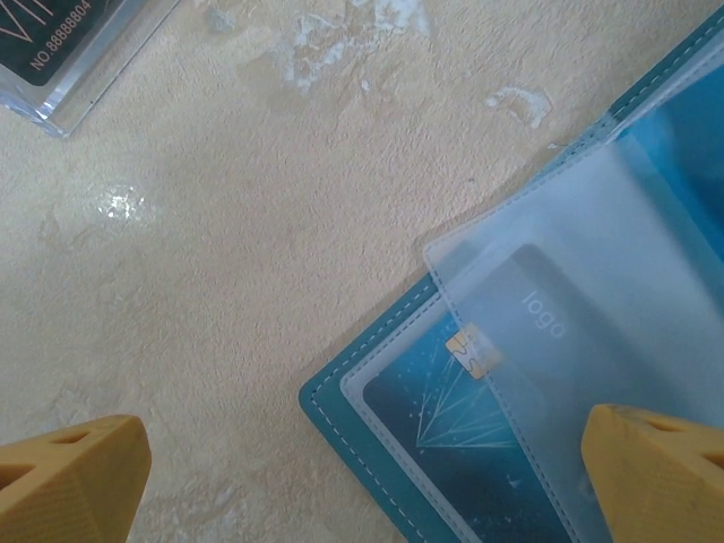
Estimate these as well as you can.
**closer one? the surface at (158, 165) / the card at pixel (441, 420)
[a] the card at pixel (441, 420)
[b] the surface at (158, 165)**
[a] the card at pixel (441, 420)

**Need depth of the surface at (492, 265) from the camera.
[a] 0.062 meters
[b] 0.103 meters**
[b] 0.103 meters

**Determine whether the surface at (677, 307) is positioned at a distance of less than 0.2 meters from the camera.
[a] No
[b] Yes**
[b] Yes

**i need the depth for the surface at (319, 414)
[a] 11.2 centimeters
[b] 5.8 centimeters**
[a] 11.2 centimeters

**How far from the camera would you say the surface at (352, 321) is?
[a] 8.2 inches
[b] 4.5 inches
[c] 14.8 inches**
[b] 4.5 inches

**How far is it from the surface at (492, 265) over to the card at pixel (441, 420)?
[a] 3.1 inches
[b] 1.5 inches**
[b] 1.5 inches

